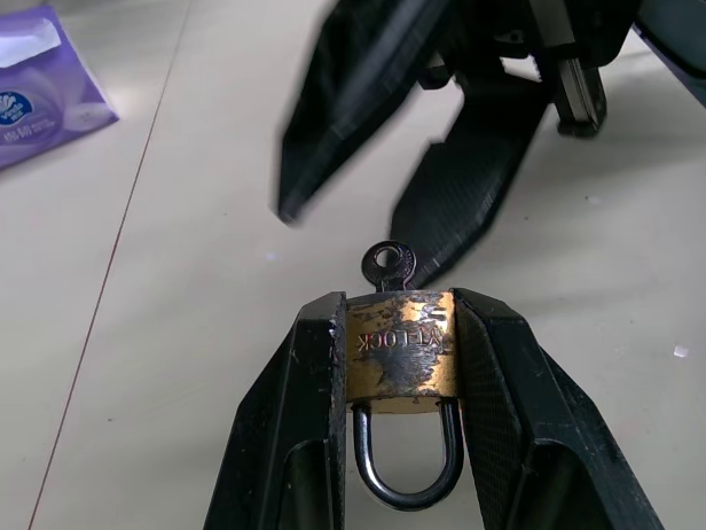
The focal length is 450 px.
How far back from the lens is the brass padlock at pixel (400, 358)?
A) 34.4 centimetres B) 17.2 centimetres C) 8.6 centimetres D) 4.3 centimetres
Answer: C) 8.6 centimetres
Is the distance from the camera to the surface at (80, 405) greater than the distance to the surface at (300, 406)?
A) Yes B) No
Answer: A) Yes
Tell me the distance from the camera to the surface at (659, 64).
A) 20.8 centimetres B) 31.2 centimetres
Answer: B) 31.2 centimetres
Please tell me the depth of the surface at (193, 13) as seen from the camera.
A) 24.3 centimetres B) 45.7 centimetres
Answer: B) 45.7 centimetres
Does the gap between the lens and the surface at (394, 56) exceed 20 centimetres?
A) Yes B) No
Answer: B) No
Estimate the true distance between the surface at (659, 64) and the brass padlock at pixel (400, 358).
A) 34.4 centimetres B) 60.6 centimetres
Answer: A) 34.4 centimetres
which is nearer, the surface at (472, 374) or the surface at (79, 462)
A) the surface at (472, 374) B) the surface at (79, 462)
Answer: A) the surface at (472, 374)
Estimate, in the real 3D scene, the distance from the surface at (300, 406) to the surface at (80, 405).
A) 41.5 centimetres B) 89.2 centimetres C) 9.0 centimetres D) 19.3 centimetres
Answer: D) 19.3 centimetres
